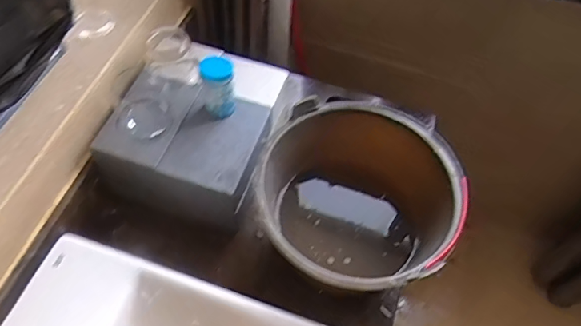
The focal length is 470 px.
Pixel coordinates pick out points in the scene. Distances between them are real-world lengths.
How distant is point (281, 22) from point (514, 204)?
33.81 inches

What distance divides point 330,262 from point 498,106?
71.4 cm

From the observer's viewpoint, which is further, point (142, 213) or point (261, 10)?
point (261, 10)

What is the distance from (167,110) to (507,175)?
0.979 m

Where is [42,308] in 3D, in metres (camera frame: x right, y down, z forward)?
(-0.298, 0.175, 0.567)

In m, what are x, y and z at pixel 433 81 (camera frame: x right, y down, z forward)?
(0.344, -0.196, 1.139)

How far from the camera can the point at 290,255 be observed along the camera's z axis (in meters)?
0.570

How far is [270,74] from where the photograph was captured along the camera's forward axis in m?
0.776

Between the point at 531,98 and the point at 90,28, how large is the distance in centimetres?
94.7

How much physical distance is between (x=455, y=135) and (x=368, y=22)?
0.407 m

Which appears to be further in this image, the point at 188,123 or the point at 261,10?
the point at 261,10

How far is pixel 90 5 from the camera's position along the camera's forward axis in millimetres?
661

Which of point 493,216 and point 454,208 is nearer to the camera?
point 454,208

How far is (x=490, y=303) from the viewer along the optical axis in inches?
55.49

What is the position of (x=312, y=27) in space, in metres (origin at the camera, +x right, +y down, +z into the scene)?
(0.053, -0.326, 1.135)

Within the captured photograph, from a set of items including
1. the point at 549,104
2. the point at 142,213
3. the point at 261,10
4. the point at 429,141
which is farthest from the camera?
the point at 549,104

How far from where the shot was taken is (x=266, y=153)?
0.646 m

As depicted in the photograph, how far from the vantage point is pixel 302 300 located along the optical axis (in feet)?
2.370

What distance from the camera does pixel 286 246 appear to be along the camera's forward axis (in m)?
0.572

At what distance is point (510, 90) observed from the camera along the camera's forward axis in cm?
109.8

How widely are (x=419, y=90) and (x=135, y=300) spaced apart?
847 millimetres

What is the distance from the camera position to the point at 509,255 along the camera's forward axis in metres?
1.404

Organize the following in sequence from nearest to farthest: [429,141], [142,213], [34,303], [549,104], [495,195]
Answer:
[34,303] → [429,141] → [142,213] → [549,104] → [495,195]
